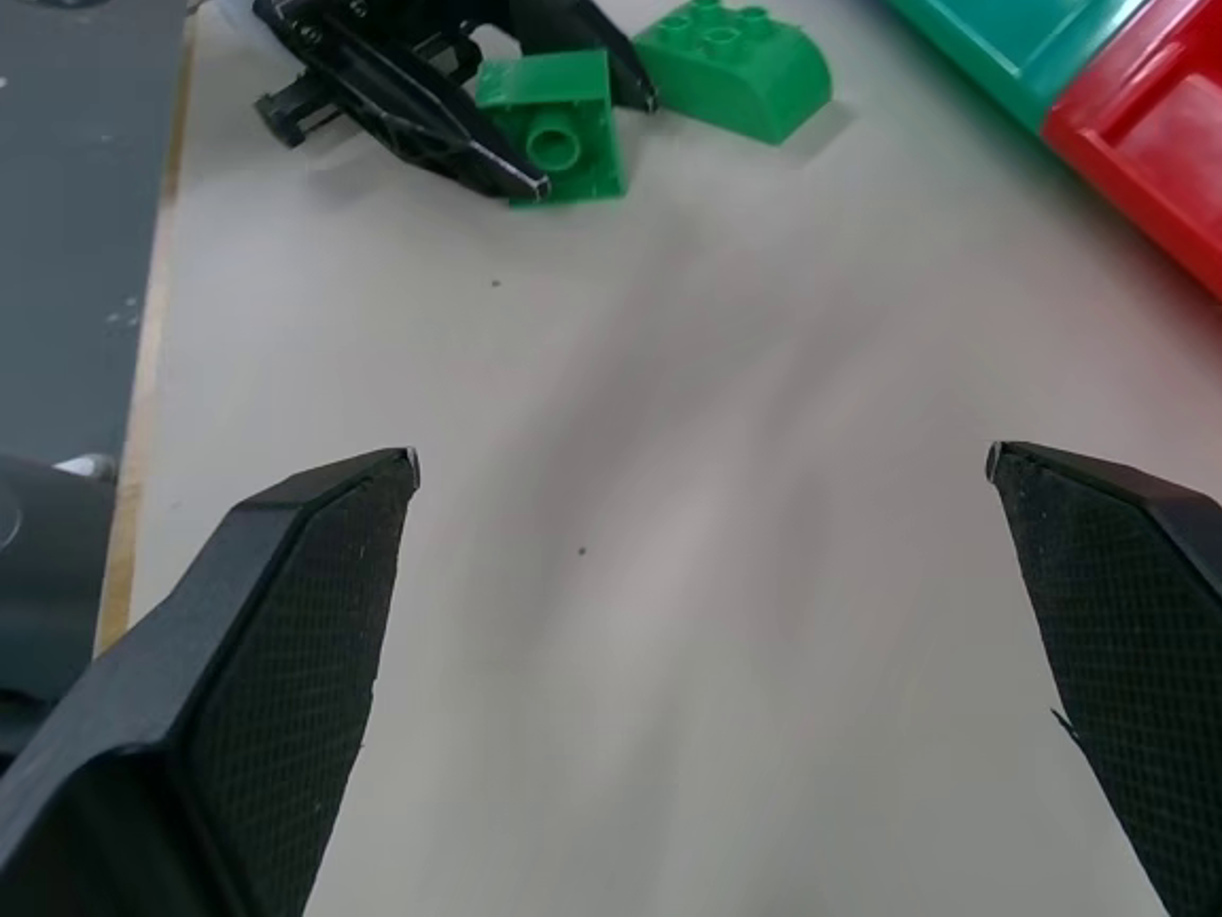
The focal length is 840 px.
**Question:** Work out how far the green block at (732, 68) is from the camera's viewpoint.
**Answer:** 22.2 cm

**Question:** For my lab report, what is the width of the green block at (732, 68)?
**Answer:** 3.4 cm

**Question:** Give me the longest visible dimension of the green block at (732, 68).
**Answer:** 5.6 cm

